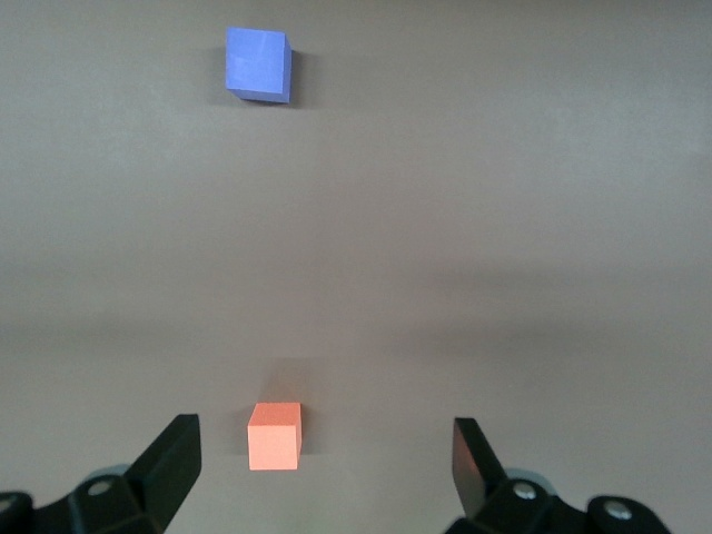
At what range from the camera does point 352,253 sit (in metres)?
0.551

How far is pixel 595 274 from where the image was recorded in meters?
0.571

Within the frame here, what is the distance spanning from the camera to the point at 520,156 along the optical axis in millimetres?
534

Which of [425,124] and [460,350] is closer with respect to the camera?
[425,124]

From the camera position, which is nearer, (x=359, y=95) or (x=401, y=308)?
(x=359, y=95)

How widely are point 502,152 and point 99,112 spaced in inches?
19.12

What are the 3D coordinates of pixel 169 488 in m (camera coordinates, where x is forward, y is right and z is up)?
(0.126, -0.056, -0.065)

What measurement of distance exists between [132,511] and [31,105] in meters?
0.570

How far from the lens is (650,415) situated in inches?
24.36

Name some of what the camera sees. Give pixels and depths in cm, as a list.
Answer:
- purple block [257,63]: 44.7 cm
- orange block [274,434]: 53.8 cm

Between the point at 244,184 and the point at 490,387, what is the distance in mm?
427

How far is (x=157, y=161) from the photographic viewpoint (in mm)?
517

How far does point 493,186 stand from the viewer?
541 mm

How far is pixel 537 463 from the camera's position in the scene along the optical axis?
0.628 meters

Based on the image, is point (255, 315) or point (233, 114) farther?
point (255, 315)

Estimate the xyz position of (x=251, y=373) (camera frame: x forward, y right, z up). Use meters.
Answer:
(0.580, -0.144, -0.141)

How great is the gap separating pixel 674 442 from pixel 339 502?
0.502 m

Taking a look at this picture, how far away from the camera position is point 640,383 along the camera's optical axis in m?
0.607
